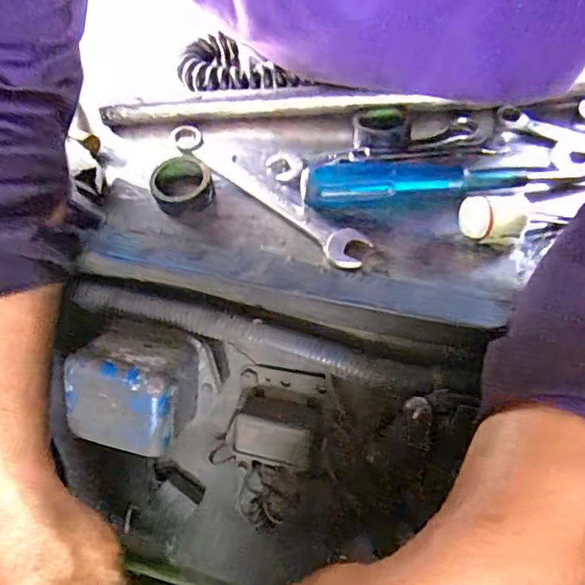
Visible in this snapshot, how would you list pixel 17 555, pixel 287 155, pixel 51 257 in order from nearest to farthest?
pixel 17 555
pixel 51 257
pixel 287 155

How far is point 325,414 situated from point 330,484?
0.04 m

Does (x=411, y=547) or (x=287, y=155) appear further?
(x=287, y=155)

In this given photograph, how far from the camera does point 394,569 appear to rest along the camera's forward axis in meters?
0.21

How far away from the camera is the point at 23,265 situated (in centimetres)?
28.8

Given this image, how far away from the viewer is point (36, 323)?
0.29 metres

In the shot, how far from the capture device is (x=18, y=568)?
264 mm

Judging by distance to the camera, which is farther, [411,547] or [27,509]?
[27,509]

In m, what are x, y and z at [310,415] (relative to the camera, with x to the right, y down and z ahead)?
(0.012, 0.079, 0.346)

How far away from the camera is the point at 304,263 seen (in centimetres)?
33.4

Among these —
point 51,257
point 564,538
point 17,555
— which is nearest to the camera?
point 564,538

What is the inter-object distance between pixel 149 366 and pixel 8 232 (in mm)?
100

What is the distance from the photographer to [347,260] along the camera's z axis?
32.9cm

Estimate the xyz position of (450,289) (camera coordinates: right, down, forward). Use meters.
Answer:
(0.093, -0.002, 0.319)

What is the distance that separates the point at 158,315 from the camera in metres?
0.33

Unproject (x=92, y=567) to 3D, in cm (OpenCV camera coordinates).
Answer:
(-10.3, 14.1, 27.9)

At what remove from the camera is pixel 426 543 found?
207 millimetres

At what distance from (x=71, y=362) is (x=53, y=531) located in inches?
3.38

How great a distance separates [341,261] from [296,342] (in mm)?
56

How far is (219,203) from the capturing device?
0.36 m

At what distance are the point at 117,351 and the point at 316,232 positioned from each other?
0.14 metres

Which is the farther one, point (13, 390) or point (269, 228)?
point (269, 228)

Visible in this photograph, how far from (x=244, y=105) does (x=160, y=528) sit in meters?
0.31
